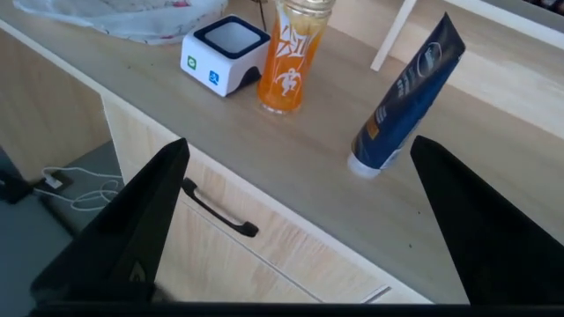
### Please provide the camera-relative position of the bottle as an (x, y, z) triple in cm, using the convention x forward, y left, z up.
[35.3, -2.0, 12.9]

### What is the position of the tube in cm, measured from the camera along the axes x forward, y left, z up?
[29.1, -12.9, 5.8]

